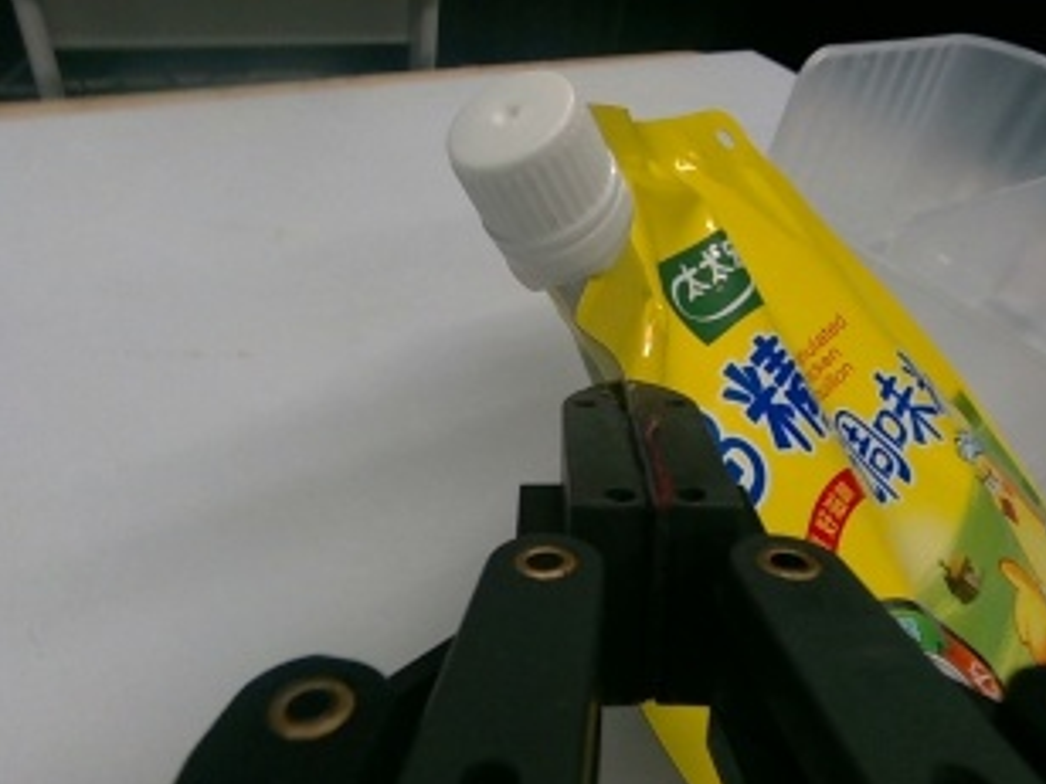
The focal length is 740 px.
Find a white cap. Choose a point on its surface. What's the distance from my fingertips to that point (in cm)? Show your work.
Where the fingertips would meet: pixel (613, 453), depth ≈ 11.4 cm
White cap: pixel (534, 171), depth ≈ 11.8 cm
Forward = object depth − fingertip depth = 11.8 − 11.4 = 0.4 cm
Right of the fingertips ≈ -1.2 cm
Down from the fingertips ≈ -4.5 cm
Distance = √(forward² + right² + down²) = √(0.4² + (-1.2)² + (-4.5)²) = 4.7 cm
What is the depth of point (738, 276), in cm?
15.5
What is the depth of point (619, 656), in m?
0.084
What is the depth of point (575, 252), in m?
0.137
